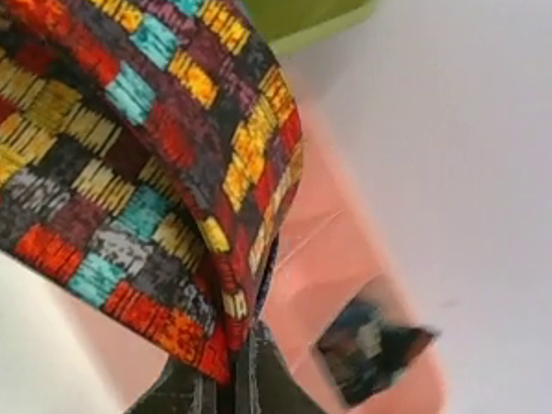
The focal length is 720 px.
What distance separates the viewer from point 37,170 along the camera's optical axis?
0.116 meters

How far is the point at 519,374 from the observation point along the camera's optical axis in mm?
646

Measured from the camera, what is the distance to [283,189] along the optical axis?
132 mm

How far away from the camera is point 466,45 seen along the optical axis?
554 millimetres

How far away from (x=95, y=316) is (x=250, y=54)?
32.5cm

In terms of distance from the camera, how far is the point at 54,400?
1.356ft

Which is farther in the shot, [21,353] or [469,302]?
[469,302]

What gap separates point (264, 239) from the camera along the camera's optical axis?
12.3cm

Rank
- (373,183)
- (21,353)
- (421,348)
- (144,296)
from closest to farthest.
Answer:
(144,296) → (21,353) → (421,348) → (373,183)

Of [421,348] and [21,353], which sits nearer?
[21,353]

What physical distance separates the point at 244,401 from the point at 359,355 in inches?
17.13

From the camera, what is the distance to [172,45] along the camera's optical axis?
0.369 feet

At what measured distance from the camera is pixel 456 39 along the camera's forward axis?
556mm

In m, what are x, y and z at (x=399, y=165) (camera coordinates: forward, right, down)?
(0.621, 0.104, -0.035)

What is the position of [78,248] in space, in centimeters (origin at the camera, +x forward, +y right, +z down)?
(11.0, -3.1, 0.6)

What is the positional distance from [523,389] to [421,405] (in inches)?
5.46

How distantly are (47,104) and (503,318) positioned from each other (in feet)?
1.878

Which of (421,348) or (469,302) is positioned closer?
(421,348)

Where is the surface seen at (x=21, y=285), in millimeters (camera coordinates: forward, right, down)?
(421, -152, 47)

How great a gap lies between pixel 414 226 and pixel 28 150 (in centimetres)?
54.5

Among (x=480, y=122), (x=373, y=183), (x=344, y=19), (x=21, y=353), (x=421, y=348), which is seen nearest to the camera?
(x=21, y=353)

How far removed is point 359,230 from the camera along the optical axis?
0.579 meters

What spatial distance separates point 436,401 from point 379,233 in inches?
6.30
